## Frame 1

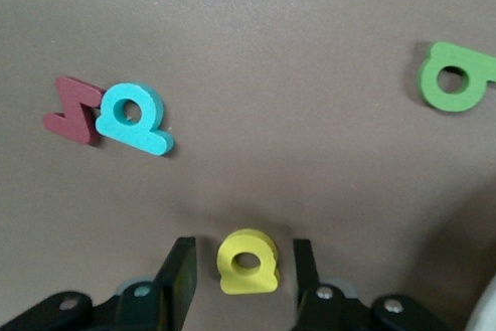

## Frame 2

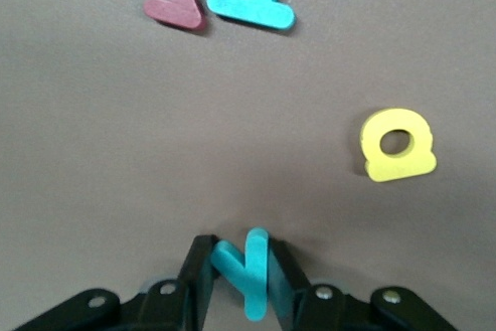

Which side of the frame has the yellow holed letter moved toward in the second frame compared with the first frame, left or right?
Right

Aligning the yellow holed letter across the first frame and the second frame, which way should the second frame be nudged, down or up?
Down

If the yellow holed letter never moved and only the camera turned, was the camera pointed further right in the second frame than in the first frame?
No

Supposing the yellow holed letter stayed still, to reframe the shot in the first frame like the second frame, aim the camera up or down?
Down

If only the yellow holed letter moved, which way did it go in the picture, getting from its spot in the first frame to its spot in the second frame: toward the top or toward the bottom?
Toward the top

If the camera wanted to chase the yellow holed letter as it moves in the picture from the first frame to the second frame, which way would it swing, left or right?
Right

